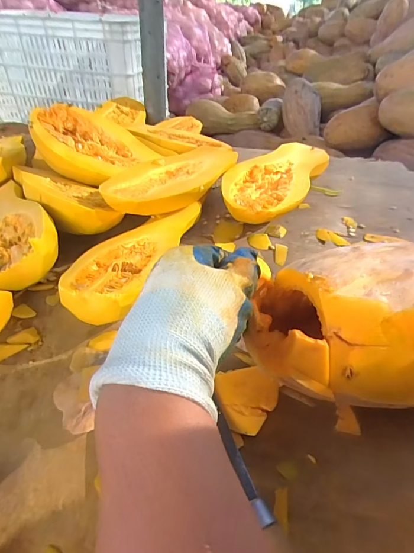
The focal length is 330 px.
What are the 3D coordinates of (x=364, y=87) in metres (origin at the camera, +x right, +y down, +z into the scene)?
(0.714, -0.859, 1.498)

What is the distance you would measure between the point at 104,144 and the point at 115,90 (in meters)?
0.496

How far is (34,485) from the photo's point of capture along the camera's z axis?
0.251 meters

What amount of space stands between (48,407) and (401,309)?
30.3 cm

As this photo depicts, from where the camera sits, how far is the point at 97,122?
2.040ft

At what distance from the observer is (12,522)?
23.3 centimetres

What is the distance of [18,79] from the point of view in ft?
3.446

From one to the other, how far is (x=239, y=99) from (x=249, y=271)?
177.8 cm

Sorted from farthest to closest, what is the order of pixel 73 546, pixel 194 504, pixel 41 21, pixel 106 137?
pixel 41 21
pixel 106 137
pixel 73 546
pixel 194 504

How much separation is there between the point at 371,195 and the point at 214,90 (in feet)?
6.113

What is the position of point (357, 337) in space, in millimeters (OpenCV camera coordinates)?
(106, 43, 232)

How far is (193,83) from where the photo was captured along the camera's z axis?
212.9 centimetres

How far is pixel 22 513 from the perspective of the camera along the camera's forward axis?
237 millimetres

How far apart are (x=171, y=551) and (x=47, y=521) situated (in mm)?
186

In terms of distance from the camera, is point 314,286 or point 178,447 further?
point 314,286

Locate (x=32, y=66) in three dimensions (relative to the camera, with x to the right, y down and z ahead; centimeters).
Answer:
(-53.3, -64.1, 100.8)

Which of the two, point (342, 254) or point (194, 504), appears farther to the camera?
point (342, 254)

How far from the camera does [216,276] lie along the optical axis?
0.631 feet

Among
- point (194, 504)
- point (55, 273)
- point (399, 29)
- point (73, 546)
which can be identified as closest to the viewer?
point (194, 504)

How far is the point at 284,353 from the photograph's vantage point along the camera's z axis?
246mm

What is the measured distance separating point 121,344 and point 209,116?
1.692 metres

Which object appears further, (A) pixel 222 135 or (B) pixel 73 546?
(A) pixel 222 135

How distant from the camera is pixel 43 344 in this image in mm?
353
